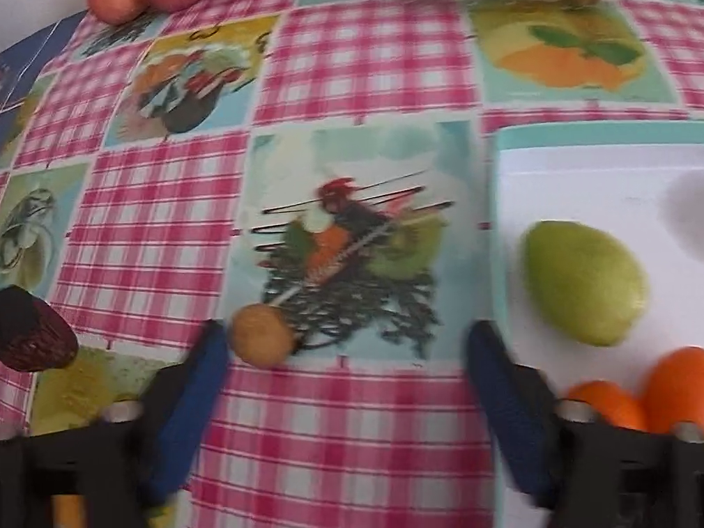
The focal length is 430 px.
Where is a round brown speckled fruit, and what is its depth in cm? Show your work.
Pixel: (262, 340)
Edges: (243, 306), (276, 365)
Span in the image = sqrt((276 - 243)^2 + (365 - 306)^2) = 68 px
Actual span: about 2.6 cm
Depth = focal length * actual span / span in the image = 430 * 2.6 / 68 = 16.4 cm
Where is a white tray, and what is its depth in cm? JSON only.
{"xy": [630, 176], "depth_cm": 16.5}
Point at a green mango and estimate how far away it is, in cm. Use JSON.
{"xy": [583, 280], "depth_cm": 12.1}
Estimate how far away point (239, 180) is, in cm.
21.6
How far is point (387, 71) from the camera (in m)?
0.23
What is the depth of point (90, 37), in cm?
36.5
